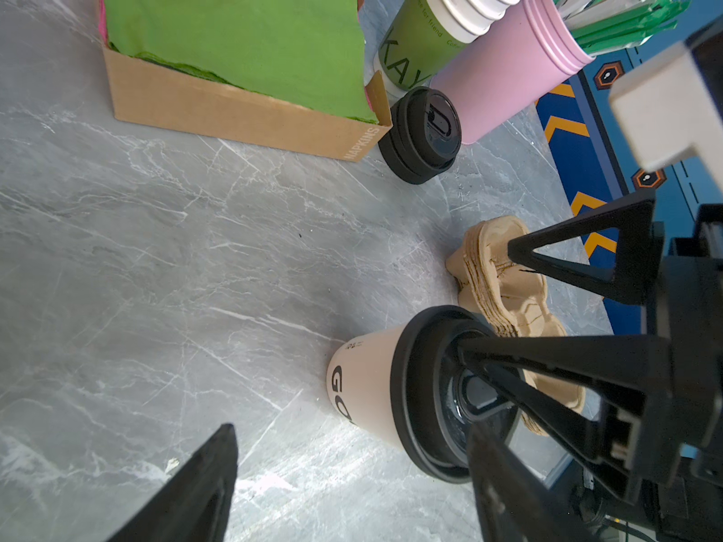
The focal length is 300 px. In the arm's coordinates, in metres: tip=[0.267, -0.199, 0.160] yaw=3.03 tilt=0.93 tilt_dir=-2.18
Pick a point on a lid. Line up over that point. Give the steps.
Lid: at (420, 390)
Going straight down, the gripper lands at: (242, 403)
Offset right in the image ~ 0.059 m
Offset up in the image ~ 0.011 m
Image right, in the arm's axes = (cos(yaw), sin(yaw)) = (cos(3.03), sin(3.03)) = (-0.994, 0.111)
Image up, in the arm's axes = (-sin(yaw), cos(yaw)) = (-0.111, -0.994)
Move = offset right * image right + offset up * image up = 0.059 * (-0.994, 0.111) + 0.011 * (-0.111, -0.994) = (-0.060, -0.004) m
Goal = tip + move = (0.267, -0.199) + (-0.060, -0.004) = (0.207, -0.203) m
Distance to move = sqrt((-0.060)**2 + (-0.004)**2) = 0.060 m
Lined up before the move (within 0.02 m)? 0.060 >= 0.02, so no
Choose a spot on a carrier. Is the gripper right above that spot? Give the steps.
Carrier: at (495, 281)
Going straight down, the gripper lands at: (242, 403)
Offset right in the image ~ 0.214 m
Offset up in the image ~ 0.098 m
Image right, in the arm's axes = (cos(yaw), sin(yaw)) = (cos(3.03), sin(3.03)) = (-0.994, 0.111)
Image up, in the arm's axes = (-sin(yaw), cos(yaw)) = (-0.111, -0.994)
Move = offset right * image right + offset up * image up = 0.214 * (-0.994, 0.111) + 0.098 * (-0.111, -0.994) = (-0.224, -0.074) m
Goal = tip + move = (0.267, -0.199) + (-0.224, -0.074) = (0.043, -0.273) m
Distance to move = sqrt((-0.224)**2 + (-0.074)**2) = 0.236 m
Lined up (within 0.02 m)? 0.236 >= 0.02, so no
